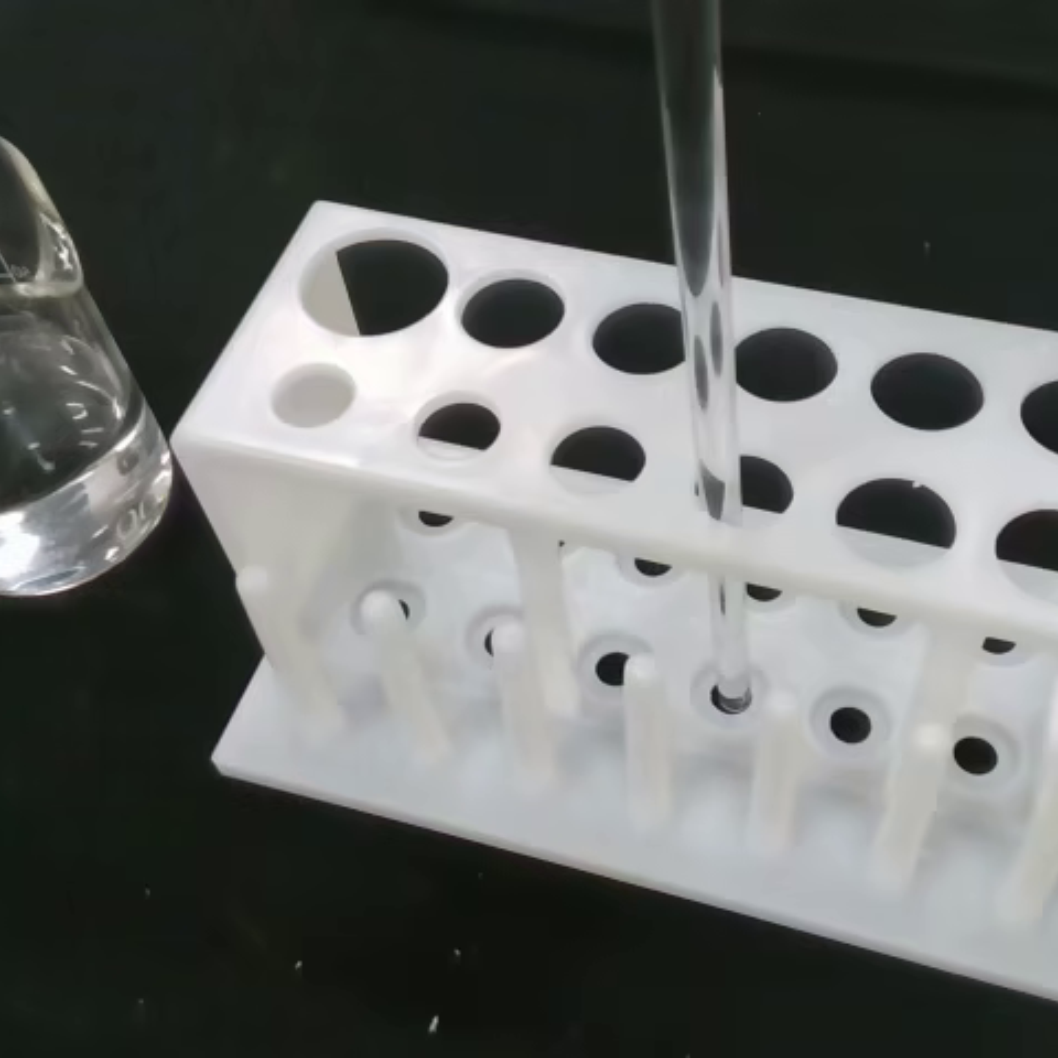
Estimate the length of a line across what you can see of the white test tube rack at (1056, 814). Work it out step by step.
Actual size ~ 13.1 cm
Edge pixels: (697, 897), (812, 293)
Size in pixels = sqrt((812 - 697)**2 + (897 - 293)**2) = 615 px
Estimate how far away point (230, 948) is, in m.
0.293
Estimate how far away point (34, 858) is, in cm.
30.7
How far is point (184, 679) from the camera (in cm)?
33.2
